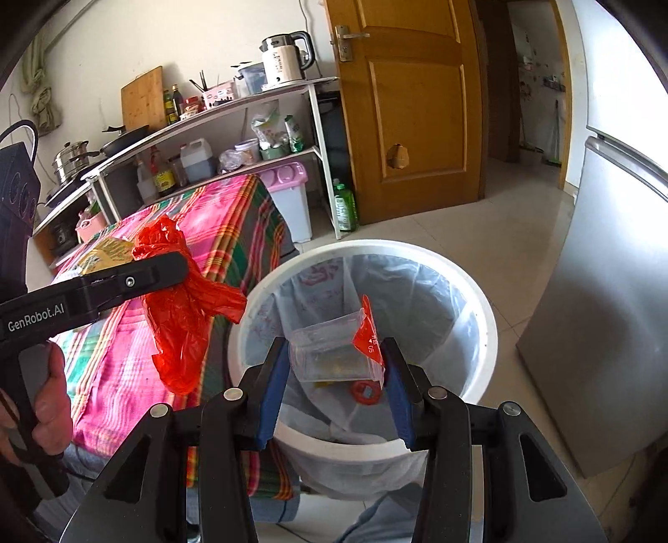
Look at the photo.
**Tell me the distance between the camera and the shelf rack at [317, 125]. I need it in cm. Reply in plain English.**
Looking through the camera, the shelf rack at [317, 125] is about 86.3 centimetres away.

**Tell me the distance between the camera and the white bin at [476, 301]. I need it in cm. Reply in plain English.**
Looking through the camera, the white bin at [476, 301] is about 21.1 centimetres away.

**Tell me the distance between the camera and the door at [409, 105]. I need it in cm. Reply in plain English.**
Looking through the camera, the door at [409, 105] is about 92.1 centimetres away.

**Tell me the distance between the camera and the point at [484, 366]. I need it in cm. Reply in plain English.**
Looking through the camera, the point at [484, 366] is about 16.2 centimetres away.

